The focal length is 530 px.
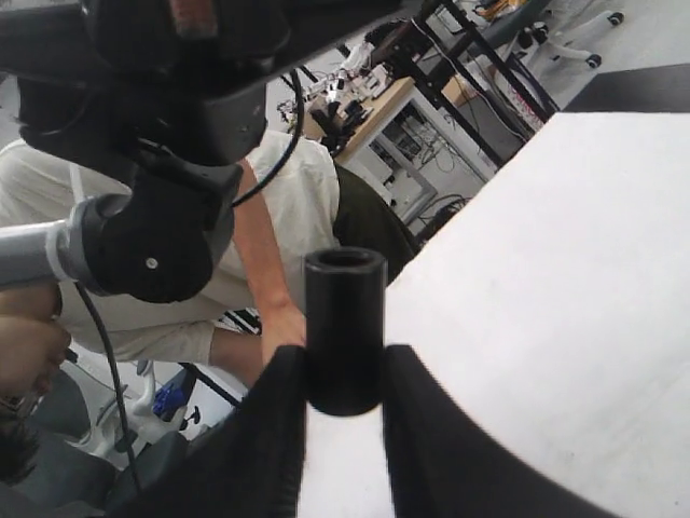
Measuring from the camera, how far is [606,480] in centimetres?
30.6

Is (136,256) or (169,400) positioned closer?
(136,256)

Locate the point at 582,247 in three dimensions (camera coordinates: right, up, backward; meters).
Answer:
(0.208, -0.011, -0.469)

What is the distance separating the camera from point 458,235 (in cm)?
67.1

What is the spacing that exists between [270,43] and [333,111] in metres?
1.833

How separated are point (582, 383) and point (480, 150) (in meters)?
1.772

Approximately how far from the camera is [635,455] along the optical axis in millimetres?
303

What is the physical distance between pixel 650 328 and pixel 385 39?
1850mm

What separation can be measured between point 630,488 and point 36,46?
0.345 metres

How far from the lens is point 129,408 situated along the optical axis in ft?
7.503

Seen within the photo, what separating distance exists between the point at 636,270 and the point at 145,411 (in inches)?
91.66

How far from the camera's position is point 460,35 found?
1996 millimetres

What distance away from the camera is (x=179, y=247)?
0.867 ft

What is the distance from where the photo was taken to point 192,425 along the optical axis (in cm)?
262.8

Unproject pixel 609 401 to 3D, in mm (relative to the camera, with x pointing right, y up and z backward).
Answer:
(168, -107, -341)

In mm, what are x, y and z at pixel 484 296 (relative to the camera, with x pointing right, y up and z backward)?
(139, -62, -533)

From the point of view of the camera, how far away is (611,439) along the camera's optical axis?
322 mm

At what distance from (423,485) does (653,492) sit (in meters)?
0.275

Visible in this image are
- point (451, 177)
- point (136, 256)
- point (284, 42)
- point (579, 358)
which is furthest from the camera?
point (451, 177)

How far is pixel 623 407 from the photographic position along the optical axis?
33.0cm

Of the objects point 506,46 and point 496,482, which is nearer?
point 496,482

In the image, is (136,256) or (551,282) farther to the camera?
(551,282)

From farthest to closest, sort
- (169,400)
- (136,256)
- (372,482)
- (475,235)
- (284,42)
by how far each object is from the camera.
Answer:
(169,400)
(475,235)
(372,482)
(136,256)
(284,42)
